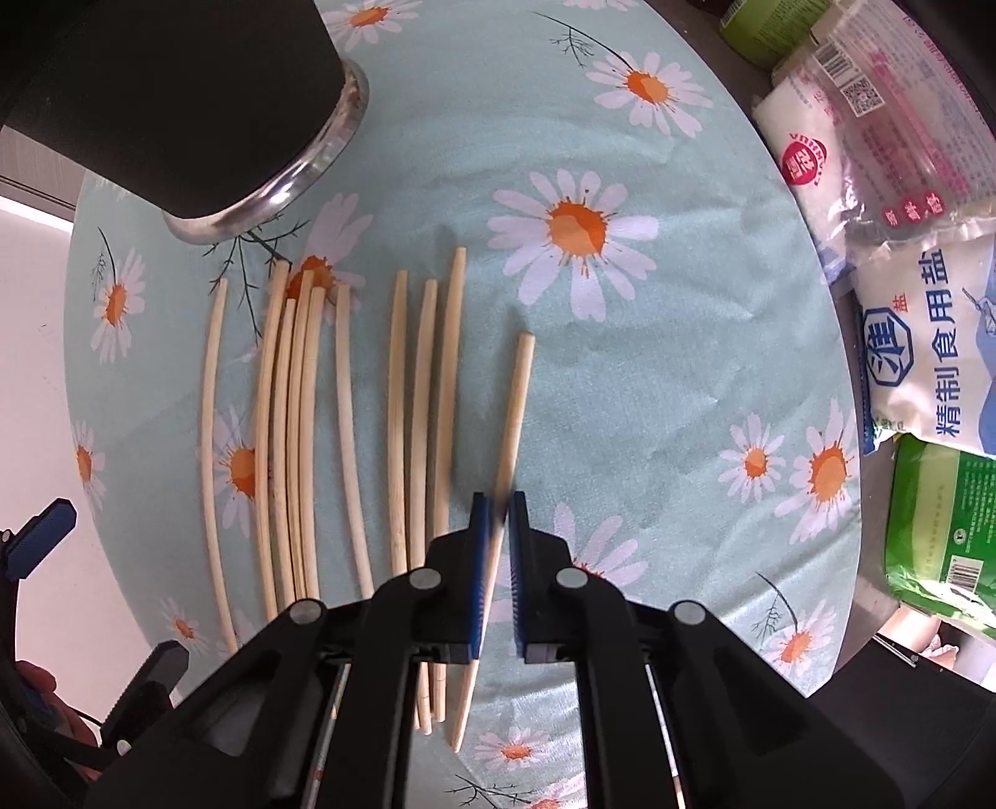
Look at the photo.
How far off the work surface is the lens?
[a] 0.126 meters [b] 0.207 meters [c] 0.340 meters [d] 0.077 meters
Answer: [a]
